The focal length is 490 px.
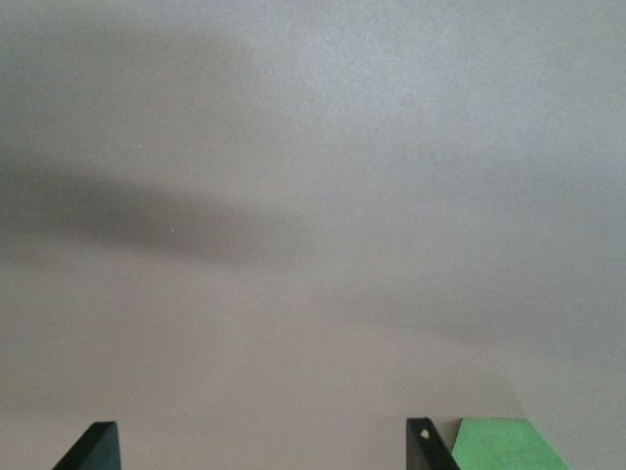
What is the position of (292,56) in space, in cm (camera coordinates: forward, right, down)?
(28.0, -1.2, -10.2)

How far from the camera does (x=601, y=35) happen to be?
0.304 m

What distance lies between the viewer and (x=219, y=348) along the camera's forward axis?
0.335 metres

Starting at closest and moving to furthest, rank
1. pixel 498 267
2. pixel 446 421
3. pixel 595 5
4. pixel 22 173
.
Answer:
pixel 22 173, pixel 595 5, pixel 498 267, pixel 446 421

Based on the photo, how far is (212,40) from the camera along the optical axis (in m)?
0.270

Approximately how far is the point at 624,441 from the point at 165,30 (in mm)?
488

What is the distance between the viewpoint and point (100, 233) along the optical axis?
29.5cm

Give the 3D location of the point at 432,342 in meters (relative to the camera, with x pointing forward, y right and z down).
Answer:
(0.362, 0.088, 0.080)

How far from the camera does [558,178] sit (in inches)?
13.09

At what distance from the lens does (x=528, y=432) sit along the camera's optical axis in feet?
1.280

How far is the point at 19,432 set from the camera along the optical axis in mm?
332

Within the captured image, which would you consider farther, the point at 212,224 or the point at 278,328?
the point at 278,328

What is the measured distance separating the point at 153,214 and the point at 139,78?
0.079m

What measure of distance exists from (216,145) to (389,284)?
150 mm

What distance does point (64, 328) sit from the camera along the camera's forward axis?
31.2 cm

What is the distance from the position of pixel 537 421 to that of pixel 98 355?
0.350 m

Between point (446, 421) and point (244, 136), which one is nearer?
point (244, 136)

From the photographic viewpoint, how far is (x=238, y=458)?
37.0cm

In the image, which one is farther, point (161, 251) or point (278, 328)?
point (278, 328)

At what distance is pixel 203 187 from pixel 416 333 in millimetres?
185

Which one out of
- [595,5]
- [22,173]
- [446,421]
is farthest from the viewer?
[446,421]

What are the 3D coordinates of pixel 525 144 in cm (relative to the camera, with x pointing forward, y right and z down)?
(32.0, 13.8, -5.8)

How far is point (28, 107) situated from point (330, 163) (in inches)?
6.91
